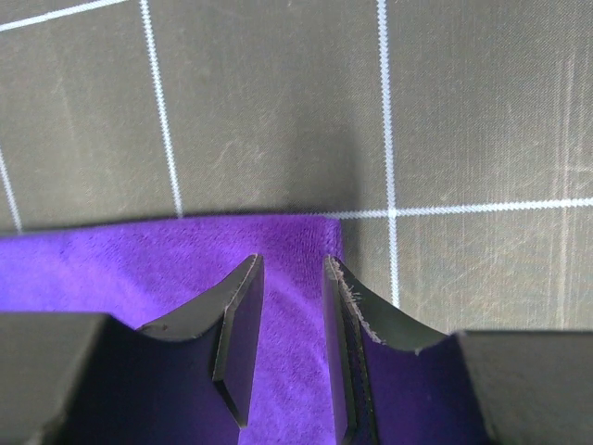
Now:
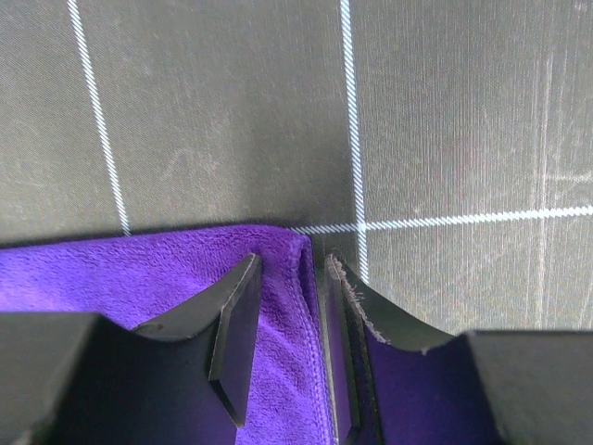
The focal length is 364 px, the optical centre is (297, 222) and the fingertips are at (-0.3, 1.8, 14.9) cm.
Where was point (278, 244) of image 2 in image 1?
[308, 231]
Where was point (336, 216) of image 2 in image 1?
[369, 202]
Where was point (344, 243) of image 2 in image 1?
[375, 228]
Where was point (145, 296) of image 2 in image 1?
[190, 272]
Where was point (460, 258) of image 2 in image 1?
[484, 244]
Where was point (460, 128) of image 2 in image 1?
[485, 122]
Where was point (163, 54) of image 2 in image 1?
[220, 57]
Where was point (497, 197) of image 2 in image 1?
[520, 186]
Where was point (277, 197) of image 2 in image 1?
[315, 184]
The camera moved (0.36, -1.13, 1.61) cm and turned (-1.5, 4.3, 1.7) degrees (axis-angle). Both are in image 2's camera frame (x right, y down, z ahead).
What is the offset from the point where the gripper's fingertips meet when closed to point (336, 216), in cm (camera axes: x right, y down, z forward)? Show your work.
In image 1: (369, 202)
Lens distortion: small
Corrected for the turn = (369, 202) rotated by (1.5, -4.3, -1.7) degrees = (340, 191)
Shift in y = 191 - 216 = -25 px
Pixels from centre = 191 - 222 = -31 px
Depth = (focal length * move down - pixels from centre * move ahead) / shift = (364 * (-1.13) - (-31) * 1.61) / (-25) = (-411.32 - (-49.91)) / (-25) = -361.41 / (-25) = 14.5 cm
Right of the camera = (x - centre x) * depth / focal length = (336 - 297) * 14.5 / 364 = 1.6 cm
Down from the camera = (y - centre y) * depth / focal length = (216 - 222) * 14.5 / 364 = -0.2 cm
Offset = (right, down, depth) - fingertips = (1.6, -0.2, 14.5) - (-0.3, 1.8, 14.9) = (1.9, -2.0, -0.4) cm
Between the fingers? maybe
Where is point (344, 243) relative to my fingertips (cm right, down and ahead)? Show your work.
In image 1: (375, 228)
Lens distortion: small
Corrected for the turn = (375, 228) rotated by (1.5, -4.3, -1.7) degrees = (347, 217)
Shift in y = 217 - 243 = -26 px
Pixels from centre = 217 - 222 = -5 px
Depth = (focal length * move down - pixels from centre * move ahead) / shift = (364 * (-1.13) - (-5) * 1.61) / (-26) = (-411.32 - (-8.05)) / (-26) = -403.27 / (-26) = 15.5 cm
Right of the camera = (x - centre x) * depth / focal length = (344 - 297) * 15.5 / 364 = 2.0 cm
Down from the camera = (y - centre y) * depth / focal length = (243 - 222) * 15.5 / 364 = 0.9 cm
Offset = (right, down, depth) - fingertips = (2.0, 0.9, 15.5) - (-0.3, 1.8, 14.9) = (2.3, -0.9, 0.6) cm
Between the fingers? maybe
